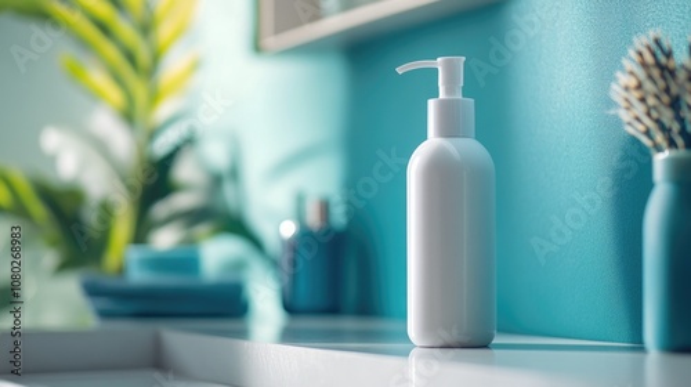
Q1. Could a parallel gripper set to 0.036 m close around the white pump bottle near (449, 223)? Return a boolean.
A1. false

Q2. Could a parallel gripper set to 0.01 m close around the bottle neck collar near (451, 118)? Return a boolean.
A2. false

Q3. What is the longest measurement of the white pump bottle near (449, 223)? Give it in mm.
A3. roughly 187 mm

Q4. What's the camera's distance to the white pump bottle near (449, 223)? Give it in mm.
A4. roughly 1077 mm

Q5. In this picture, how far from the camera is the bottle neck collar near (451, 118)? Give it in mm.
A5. roughly 1097 mm

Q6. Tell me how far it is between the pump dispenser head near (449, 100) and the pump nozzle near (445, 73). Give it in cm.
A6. roughly 2.0 cm

